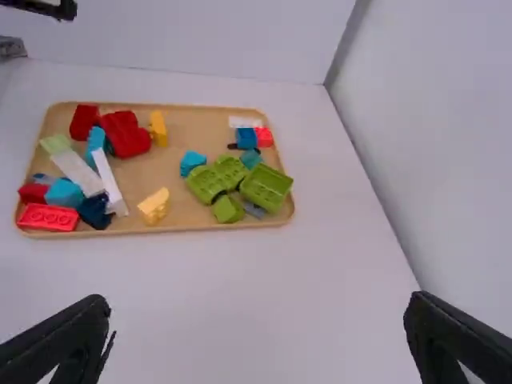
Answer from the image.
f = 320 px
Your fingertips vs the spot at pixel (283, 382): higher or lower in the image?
higher

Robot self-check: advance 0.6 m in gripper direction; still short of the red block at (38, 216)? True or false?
false

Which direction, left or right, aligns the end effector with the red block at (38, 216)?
left

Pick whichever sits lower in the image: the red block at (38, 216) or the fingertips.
the fingertips

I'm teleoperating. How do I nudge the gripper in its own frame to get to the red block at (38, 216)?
0.278 m left, then 0.122 m down, then 0.269 m forward

